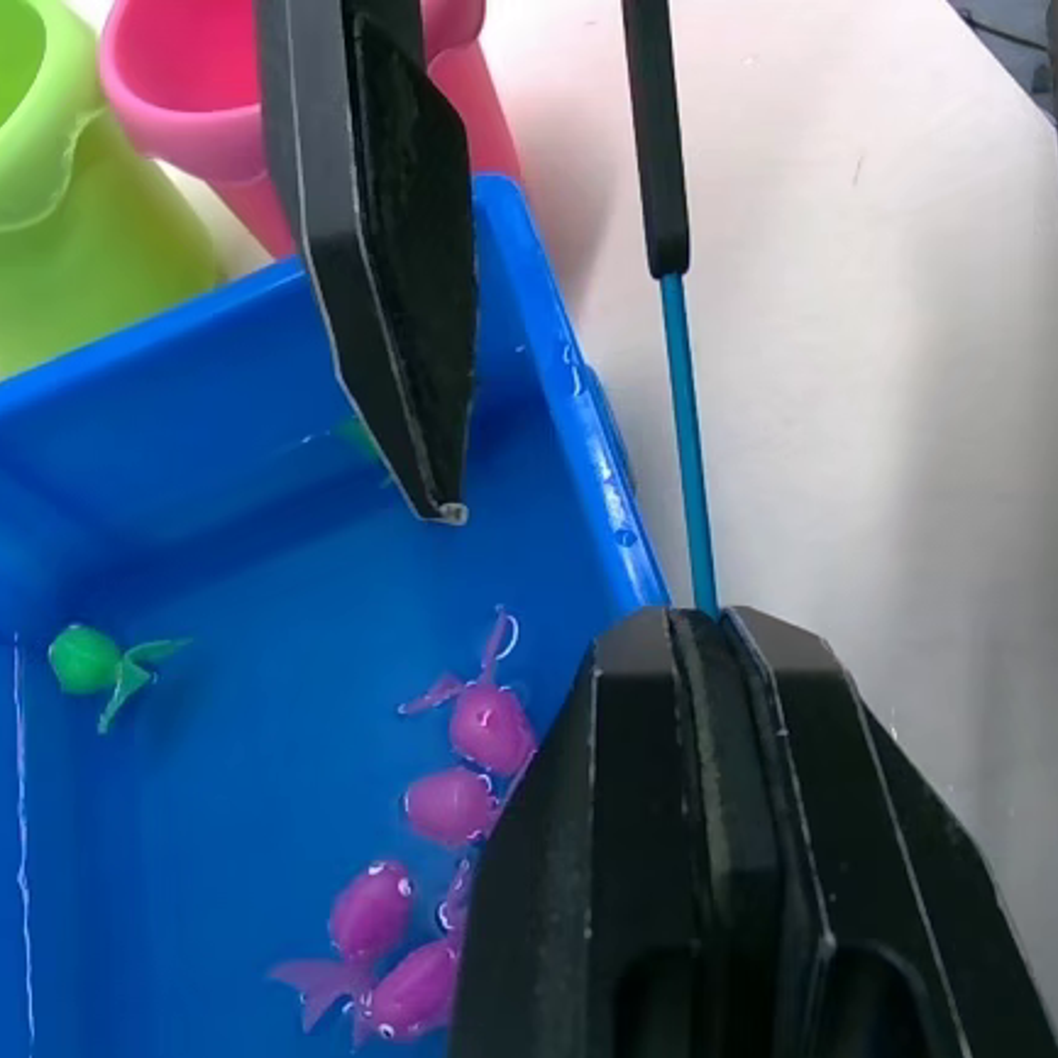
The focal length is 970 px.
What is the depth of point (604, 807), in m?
0.061
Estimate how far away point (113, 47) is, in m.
0.262
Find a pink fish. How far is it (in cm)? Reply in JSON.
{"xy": [370, 917], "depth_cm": 22.3}
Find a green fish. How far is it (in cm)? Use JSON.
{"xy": [86, 660], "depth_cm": 26.5}
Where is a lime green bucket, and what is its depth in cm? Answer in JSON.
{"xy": [42, 238], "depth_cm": 27.7}
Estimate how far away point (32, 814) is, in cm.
24.4
